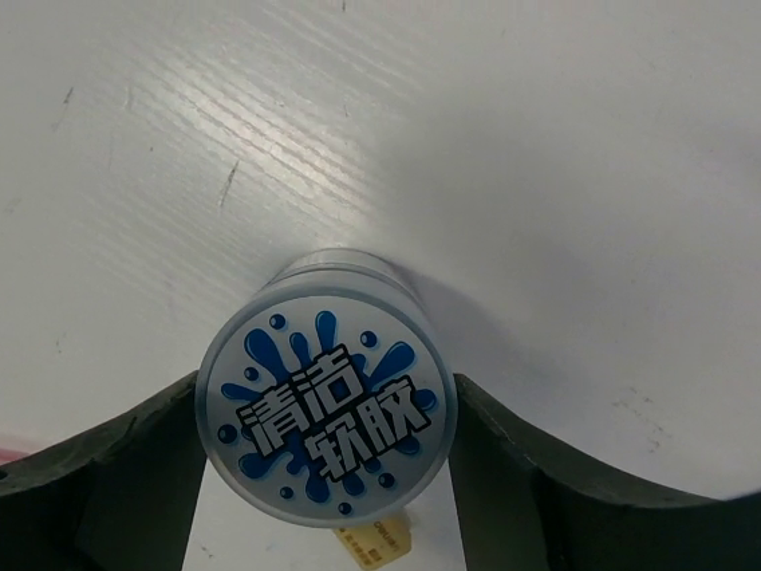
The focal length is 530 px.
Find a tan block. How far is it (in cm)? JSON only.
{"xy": [373, 543], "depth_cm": 20.1}
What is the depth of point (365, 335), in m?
0.121
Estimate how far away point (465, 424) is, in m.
0.119
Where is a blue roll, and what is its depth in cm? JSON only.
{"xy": [326, 409], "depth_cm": 12.4}
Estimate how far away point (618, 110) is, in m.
0.169
